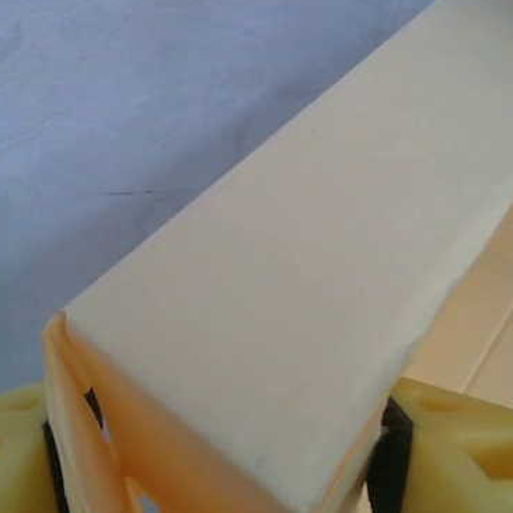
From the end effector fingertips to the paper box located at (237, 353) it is 2.8 cm.
